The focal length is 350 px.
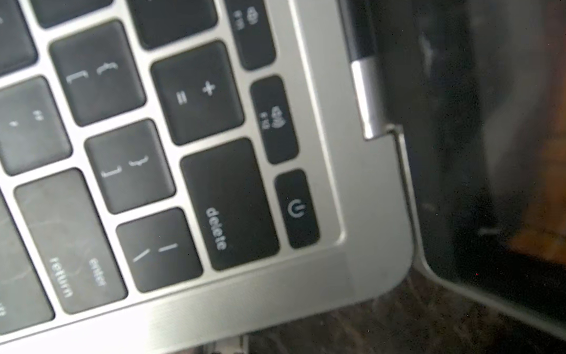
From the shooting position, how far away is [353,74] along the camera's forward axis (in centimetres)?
7.6

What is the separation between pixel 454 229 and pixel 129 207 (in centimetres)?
6.8

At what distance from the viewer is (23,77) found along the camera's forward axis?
6.3 centimetres

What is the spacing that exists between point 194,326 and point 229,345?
1.4 cm

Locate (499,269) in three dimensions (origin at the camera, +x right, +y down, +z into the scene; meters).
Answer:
(0.039, 0.016, 0.074)

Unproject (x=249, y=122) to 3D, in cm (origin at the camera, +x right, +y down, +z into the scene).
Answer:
(-0.7, -1.1, 7.4)

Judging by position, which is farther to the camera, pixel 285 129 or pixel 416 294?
pixel 416 294

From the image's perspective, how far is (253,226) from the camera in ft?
0.264

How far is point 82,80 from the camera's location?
0.214 feet

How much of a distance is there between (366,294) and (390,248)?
12mm

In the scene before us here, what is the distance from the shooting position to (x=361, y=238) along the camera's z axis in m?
0.084

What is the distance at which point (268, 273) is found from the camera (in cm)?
8.3

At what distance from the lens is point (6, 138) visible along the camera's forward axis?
2.54 inches

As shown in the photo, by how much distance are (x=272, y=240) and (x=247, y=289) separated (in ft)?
0.042

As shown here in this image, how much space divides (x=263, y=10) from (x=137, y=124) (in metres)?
0.033

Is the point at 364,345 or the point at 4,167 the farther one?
the point at 364,345

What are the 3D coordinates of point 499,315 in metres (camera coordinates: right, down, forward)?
(0.055, 0.034, 0.105)

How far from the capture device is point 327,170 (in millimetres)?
81

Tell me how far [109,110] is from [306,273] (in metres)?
0.055

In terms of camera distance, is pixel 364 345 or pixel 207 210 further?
pixel 364 345

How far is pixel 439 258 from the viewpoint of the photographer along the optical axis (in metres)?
0.084
